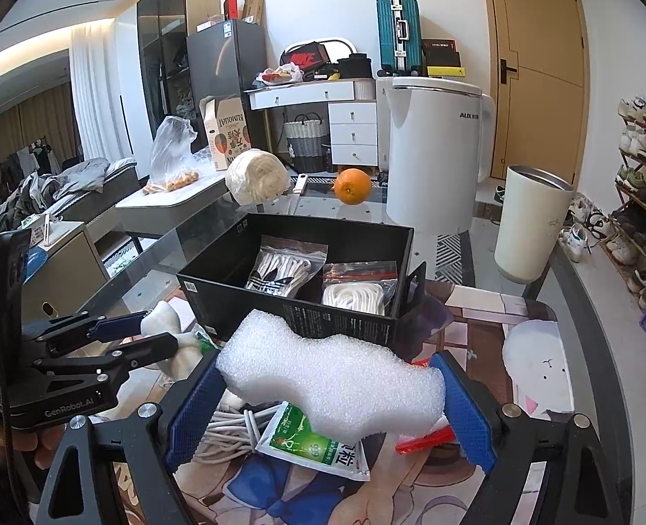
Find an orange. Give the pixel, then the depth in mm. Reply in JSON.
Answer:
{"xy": [351, 186], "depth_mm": 446}

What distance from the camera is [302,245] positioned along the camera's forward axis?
0.29 meters

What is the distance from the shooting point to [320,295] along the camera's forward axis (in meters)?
0.27

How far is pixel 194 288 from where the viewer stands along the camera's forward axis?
0.21 m

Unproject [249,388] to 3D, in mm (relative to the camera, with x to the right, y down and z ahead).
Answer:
(-29, 49, 99)

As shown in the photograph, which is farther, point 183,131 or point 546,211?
point 183,131

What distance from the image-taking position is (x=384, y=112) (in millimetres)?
1648

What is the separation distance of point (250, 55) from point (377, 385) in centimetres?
254.0

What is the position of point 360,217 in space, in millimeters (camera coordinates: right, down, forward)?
(60, -73, 442)

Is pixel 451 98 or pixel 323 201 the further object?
pixel 323 201

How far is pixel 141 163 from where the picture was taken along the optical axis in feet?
8.65

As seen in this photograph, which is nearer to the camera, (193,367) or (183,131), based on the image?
(193,367)

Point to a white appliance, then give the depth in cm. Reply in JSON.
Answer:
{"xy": [433, 156], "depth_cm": 32.9}

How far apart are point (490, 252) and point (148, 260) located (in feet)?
1.72

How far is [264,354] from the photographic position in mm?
107

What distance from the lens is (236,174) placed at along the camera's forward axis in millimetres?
488

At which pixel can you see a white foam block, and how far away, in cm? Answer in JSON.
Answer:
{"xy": [329, 379], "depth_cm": 9.8}

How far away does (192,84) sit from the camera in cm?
187.7

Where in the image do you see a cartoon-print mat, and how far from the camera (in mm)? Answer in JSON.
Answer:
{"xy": [297, 501], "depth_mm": 124}

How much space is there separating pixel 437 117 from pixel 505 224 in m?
0.16

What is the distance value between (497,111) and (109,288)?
2515mm
